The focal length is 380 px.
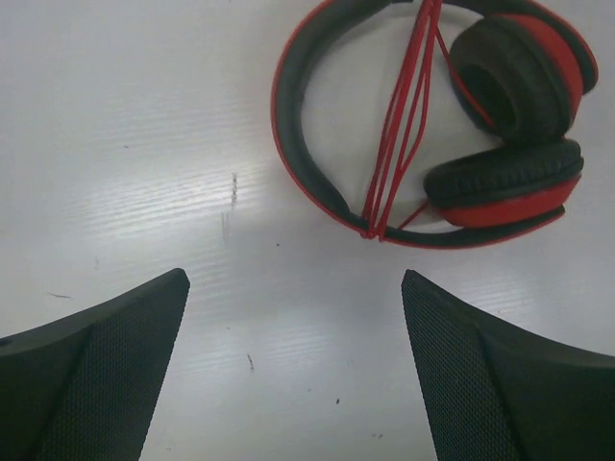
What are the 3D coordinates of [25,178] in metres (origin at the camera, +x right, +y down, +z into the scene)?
(-0.196, -0.039, 0.259)

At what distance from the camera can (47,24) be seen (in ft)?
0.818

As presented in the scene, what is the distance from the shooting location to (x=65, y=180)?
10.30 inches

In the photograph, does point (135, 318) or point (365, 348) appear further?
point (365, 348)

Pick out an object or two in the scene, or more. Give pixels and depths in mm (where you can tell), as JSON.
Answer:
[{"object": "thin red cable", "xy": [402, 125]}, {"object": "headphones", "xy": [524, 82], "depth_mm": 201}]

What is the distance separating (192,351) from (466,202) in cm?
21.8

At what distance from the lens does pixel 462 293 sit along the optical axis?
29.5 centimetres

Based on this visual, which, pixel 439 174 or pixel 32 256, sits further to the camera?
pixel 32 256

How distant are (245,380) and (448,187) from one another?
203 millimetres

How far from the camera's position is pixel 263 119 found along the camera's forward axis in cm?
26.8

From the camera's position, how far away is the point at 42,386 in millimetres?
69

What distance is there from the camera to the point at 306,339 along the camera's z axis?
11.39 inches

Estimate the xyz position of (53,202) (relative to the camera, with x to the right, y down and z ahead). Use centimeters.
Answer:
(-17.9, -2.2, 26.3)

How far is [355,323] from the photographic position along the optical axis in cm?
29.1

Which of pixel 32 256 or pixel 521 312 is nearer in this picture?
pixel 32 256

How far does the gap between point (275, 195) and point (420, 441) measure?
232mm

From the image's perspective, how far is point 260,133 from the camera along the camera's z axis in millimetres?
269

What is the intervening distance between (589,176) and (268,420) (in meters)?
0.316
